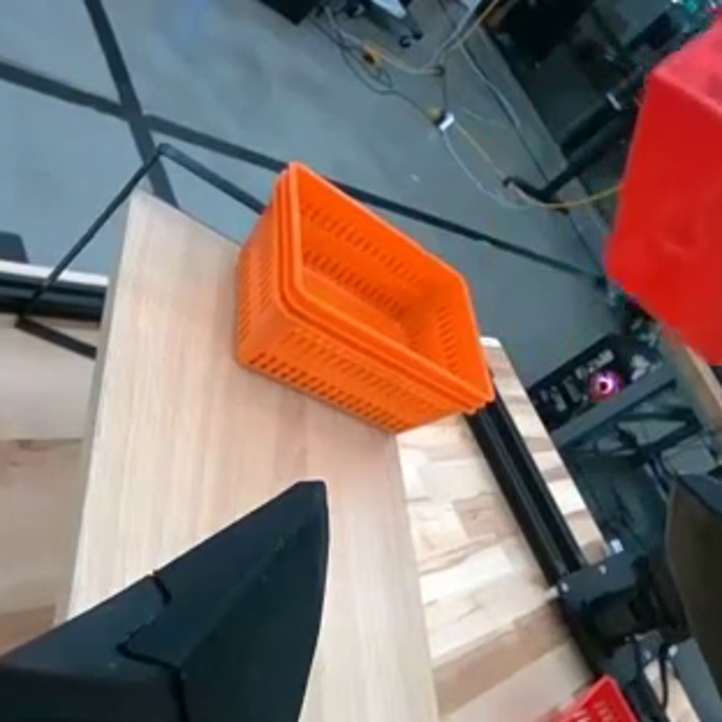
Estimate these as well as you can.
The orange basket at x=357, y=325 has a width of seventeen centimetres.
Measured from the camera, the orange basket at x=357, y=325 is thirty-nine centimetres away.
